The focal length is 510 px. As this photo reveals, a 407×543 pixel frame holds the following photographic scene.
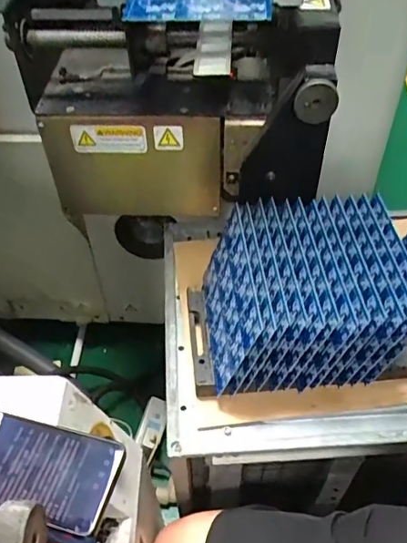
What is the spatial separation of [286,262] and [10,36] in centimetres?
42.9

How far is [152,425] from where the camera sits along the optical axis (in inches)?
45.84

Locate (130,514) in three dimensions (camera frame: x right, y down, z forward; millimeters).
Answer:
(-76, 251, 505)

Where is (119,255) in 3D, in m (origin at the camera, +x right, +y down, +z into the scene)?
(-0.188, -0.034, 1.146)

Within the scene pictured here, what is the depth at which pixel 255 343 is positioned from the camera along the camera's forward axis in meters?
0.515

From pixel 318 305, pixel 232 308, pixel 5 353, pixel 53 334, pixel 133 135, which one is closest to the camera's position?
pixel 318 305

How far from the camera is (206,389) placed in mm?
605

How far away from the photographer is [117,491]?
19.99 inches

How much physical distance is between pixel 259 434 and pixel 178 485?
16.0cm

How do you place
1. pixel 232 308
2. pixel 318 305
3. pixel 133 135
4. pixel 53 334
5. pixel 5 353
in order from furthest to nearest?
pixel 53 334 → pixel 5 353 → pixel 133 135 → pixel 232 308 → pixel 318 305

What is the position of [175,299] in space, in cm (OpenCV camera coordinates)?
(-4.1, 4.1, 72.9)

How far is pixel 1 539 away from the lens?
0.215 meters

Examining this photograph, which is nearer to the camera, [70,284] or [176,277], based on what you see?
[176,277]

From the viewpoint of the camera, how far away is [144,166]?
29.09 inches

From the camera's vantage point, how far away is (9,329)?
130.0 cm

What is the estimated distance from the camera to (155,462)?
1051mm

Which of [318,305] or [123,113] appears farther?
[123,113]

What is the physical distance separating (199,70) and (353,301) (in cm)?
29.4

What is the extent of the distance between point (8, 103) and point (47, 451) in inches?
26.97

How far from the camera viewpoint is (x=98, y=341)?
1372 mm

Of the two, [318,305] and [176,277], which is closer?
[318,305]

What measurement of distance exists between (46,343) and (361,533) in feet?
3.288

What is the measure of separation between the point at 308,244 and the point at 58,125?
1.218 feet
